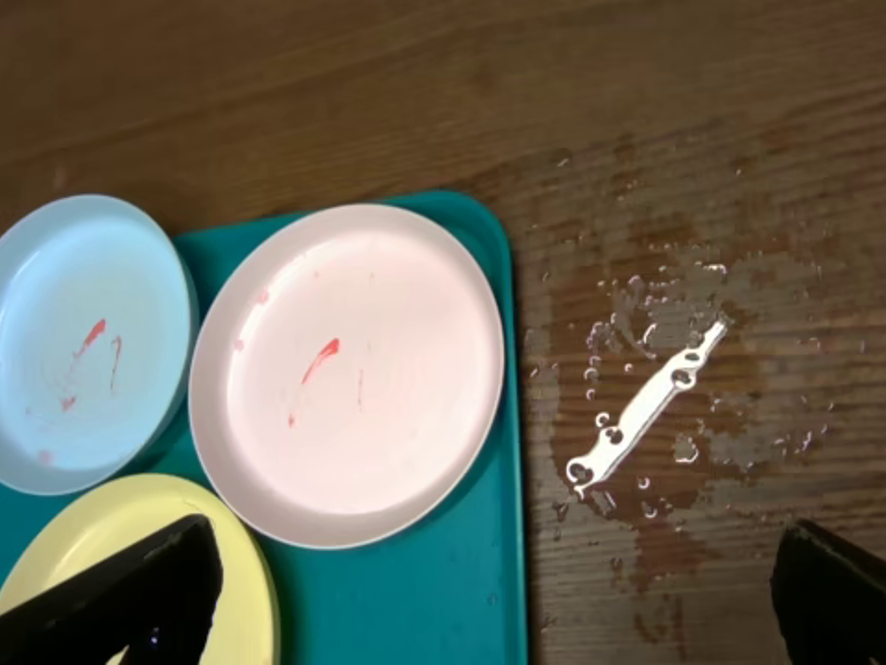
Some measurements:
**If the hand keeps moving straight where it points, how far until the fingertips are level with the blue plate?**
~275 millimetres

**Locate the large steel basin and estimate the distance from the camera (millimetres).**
Not found

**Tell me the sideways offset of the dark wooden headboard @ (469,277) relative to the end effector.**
Not found

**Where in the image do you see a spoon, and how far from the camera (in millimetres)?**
No spoon in this image

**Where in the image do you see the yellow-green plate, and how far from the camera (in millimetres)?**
(93,544), 351 millimetres

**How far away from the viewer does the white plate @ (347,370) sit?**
~336 millimetres

